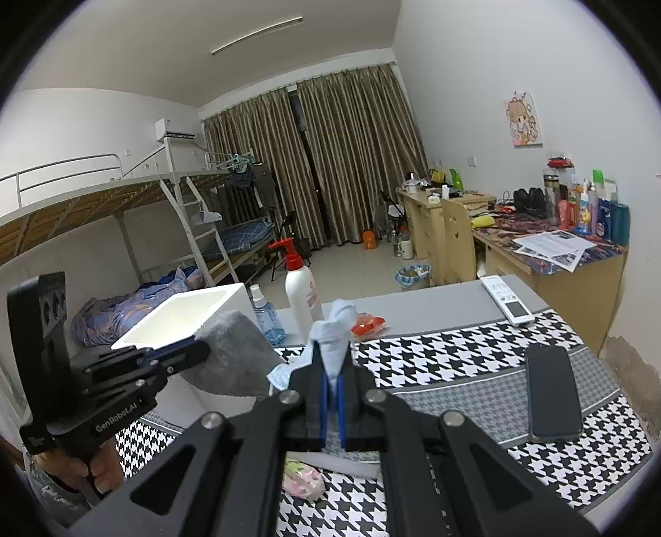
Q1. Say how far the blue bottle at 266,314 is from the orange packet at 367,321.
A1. Close to 19 cm.

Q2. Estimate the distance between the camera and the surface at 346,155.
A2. Maybe 340 cm.

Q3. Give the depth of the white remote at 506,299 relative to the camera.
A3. The white remote at 506,299 sits about 40 cm away.

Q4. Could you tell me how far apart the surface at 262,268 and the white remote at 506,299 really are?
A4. Around 340 cm, point to point.

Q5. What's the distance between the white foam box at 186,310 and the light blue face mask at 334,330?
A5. About 39 cm, straight-line.

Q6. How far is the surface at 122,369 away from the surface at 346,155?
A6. Roughly 381 cm.

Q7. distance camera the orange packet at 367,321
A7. It's roughly 44 cm from the lens.

